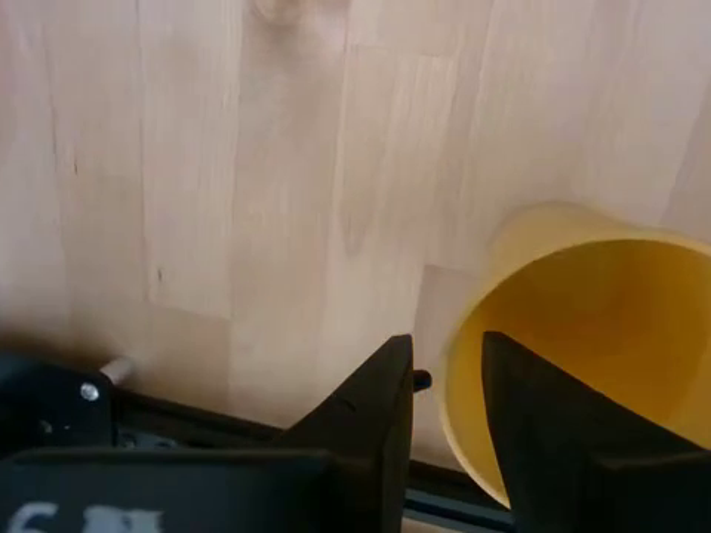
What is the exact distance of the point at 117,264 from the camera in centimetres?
26.2

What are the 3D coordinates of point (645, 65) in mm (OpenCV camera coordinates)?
(114, -79, 179)

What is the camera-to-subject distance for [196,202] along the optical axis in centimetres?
24.0

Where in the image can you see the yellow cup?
[628, 356]

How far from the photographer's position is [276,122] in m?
0.218

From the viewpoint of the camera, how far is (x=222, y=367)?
271 mm

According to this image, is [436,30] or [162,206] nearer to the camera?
[436,30]

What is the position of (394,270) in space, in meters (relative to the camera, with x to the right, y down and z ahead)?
(0.019, 0.002, 0.230)

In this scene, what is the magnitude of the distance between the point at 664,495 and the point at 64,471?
49 millimetres

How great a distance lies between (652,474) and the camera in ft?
0.136

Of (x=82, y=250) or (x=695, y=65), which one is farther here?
(x=82, y=250)

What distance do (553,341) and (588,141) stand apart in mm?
89

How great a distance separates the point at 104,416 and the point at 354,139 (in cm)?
20.1

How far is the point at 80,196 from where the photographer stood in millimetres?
252

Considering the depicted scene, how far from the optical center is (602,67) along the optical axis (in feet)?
0.601

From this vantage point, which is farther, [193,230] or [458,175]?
[193,230]

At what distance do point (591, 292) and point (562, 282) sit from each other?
0.014 meters

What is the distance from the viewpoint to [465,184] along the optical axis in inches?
8.25
